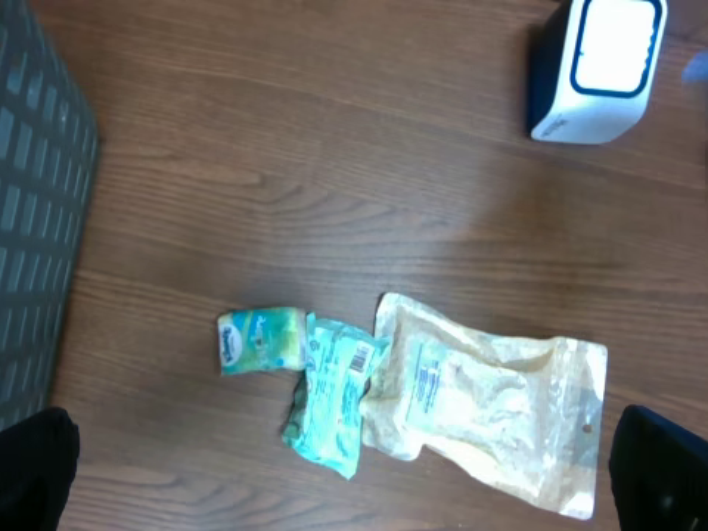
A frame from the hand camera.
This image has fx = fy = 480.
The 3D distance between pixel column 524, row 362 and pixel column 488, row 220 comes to 13.9cm.
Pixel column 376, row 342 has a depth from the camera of 43.9cm.
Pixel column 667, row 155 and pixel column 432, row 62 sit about 26.6cm from each other.
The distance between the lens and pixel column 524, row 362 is 45.6cm.
